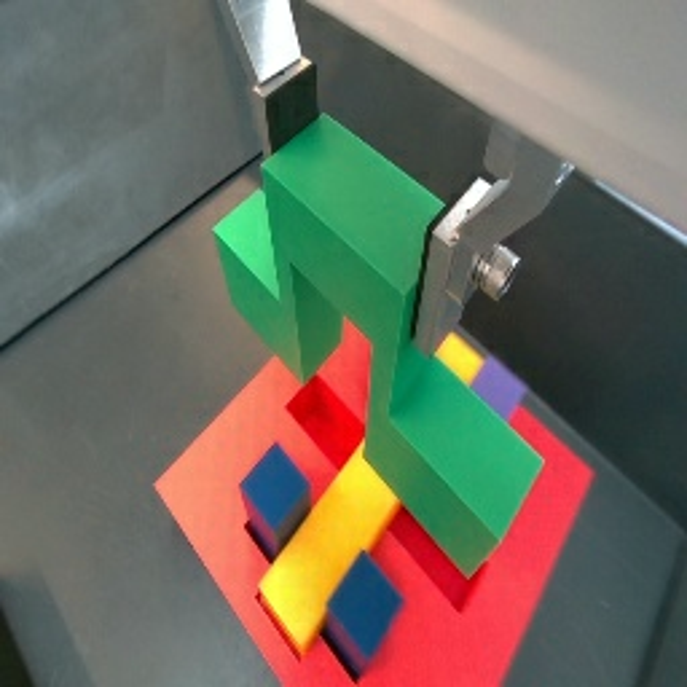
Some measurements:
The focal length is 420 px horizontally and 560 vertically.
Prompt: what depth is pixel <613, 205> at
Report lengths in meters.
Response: about 0.297 m

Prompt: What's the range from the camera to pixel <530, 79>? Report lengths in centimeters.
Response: about 6.6 cm

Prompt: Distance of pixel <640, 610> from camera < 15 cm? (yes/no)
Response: no

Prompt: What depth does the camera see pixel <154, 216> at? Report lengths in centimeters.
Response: about 46.8 cm

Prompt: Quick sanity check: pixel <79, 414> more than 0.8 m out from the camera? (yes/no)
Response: no

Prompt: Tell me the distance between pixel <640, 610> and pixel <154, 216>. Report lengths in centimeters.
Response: about 53.5 cm

